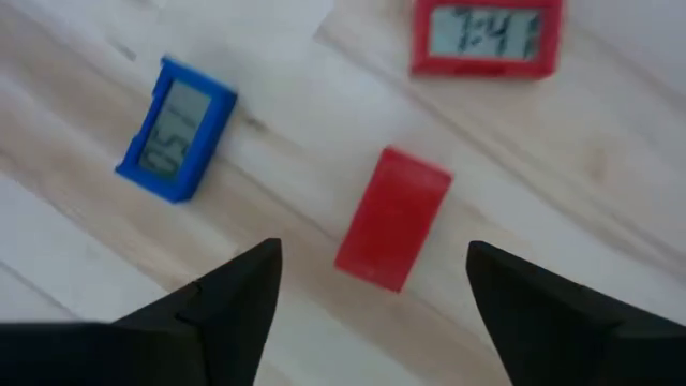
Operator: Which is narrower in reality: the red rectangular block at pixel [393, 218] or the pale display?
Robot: pale display
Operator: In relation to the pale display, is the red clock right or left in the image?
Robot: right
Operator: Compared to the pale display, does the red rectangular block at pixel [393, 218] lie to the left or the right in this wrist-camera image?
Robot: right
